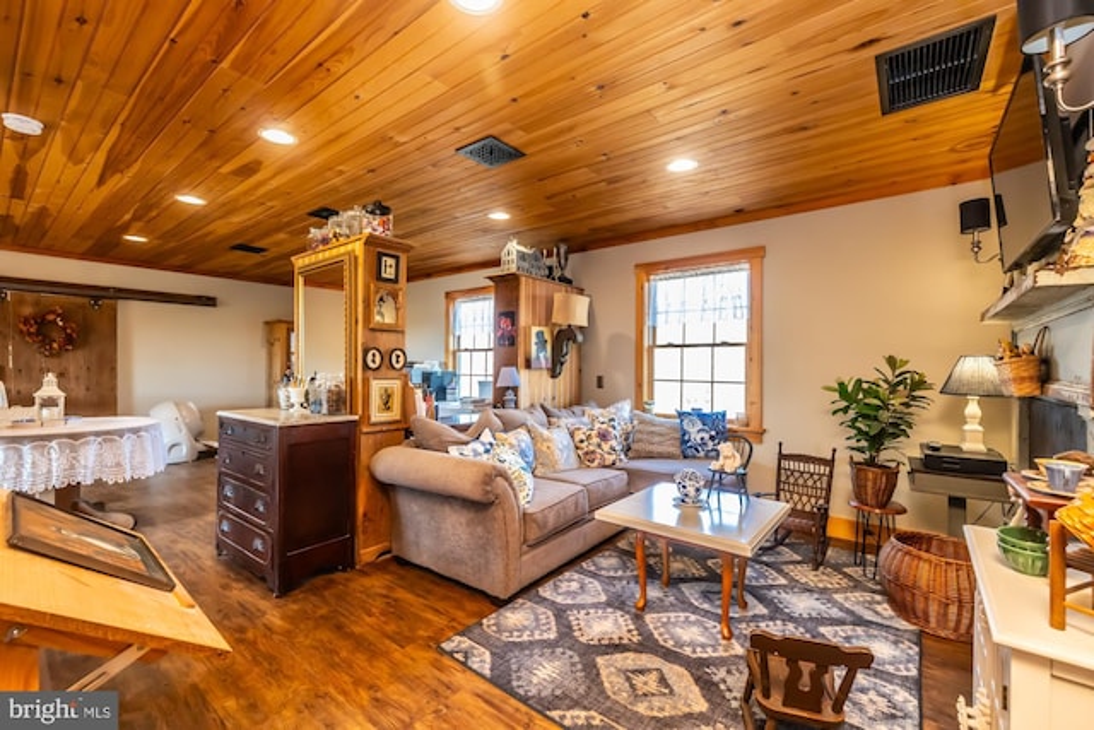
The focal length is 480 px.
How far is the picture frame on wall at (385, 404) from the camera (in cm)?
313.1
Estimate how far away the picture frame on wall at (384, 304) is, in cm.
311.5
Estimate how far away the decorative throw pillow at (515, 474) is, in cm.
280.6
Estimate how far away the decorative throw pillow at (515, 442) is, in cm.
327.5
